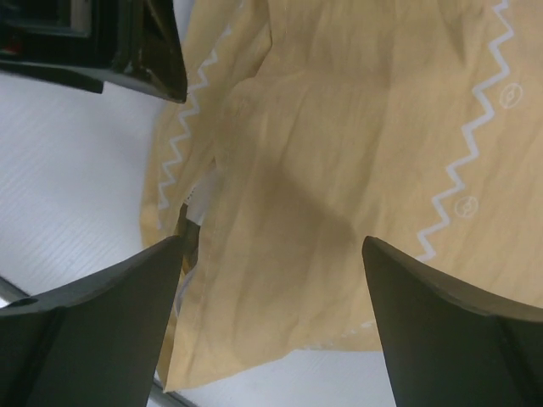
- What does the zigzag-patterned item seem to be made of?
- Cloth
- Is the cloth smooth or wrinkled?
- Wrinkled
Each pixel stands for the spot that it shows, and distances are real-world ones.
- Distance from point (x=249, y=148) to point (x=512, y=140)?
- 0.118 meters
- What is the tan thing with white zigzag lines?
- A piece of fabric
- What's the length of the vector from point (x=344, y=215) to the fabric at (x=288, y=169)?
- 0.034 meters
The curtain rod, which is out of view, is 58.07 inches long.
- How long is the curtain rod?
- The curtain rod is 58.07 inches long.
- I'm wondering how far point (x=270, y=130) is from point (x=261, y=111).
- 0.009 meters
- Where along the depth axis is the fabric at (x=288, y=169), counting from the camera?
- 0.152 meters
